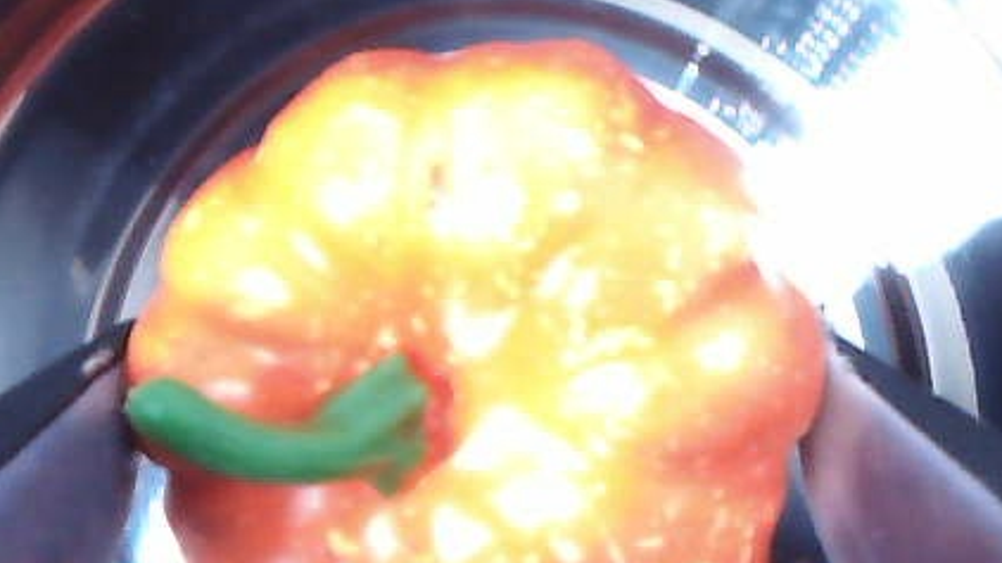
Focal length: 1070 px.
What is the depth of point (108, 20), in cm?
17.1
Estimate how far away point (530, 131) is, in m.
0.114
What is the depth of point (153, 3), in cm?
17.4
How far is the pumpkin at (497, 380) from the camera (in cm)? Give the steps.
True size ≈ 7.2 cm
Edge pixels: (131, 380), (820, 380)
Size in the image = 820 − 131 = 689 px
Distance from the camera = focal length × true size ÷ size in the image = 1070 × 7.2 ÷ 689 = 11.2 cm
